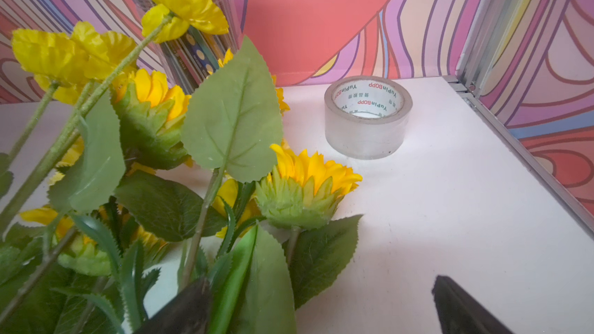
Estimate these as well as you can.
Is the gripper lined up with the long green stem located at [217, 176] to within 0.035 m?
nope
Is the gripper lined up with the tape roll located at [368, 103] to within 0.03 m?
nope
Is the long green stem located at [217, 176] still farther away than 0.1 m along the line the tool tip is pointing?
nope
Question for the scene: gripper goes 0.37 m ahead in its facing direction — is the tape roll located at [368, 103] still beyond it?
nope
